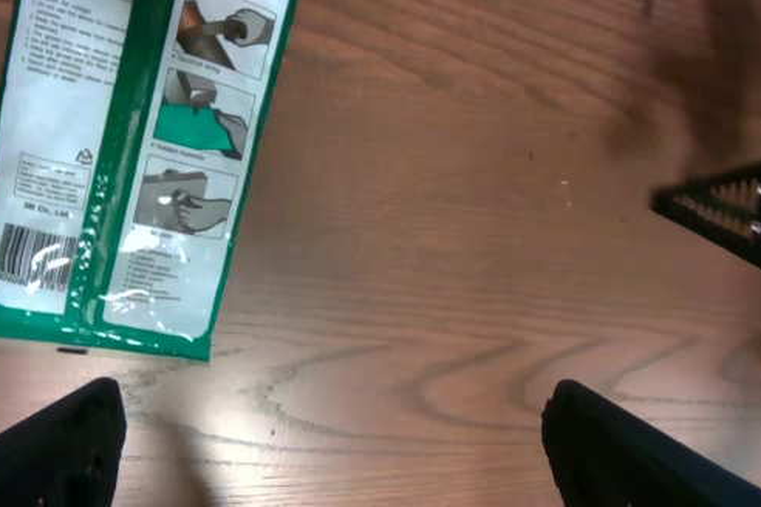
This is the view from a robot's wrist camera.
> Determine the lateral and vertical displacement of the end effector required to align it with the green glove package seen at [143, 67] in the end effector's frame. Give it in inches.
Move the gripper 3.9 in left and 1.3 in up.
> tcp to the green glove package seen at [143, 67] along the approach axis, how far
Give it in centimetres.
Something like 20.3 cm.
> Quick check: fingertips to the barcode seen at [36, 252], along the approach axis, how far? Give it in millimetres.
Around 162 mm to go.
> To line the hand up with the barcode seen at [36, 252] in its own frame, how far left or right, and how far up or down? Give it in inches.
The in-plane displacement from the gripper axis to the barcode seen at [36, 252] amounts to 6.2 in left and 2.2 in down.
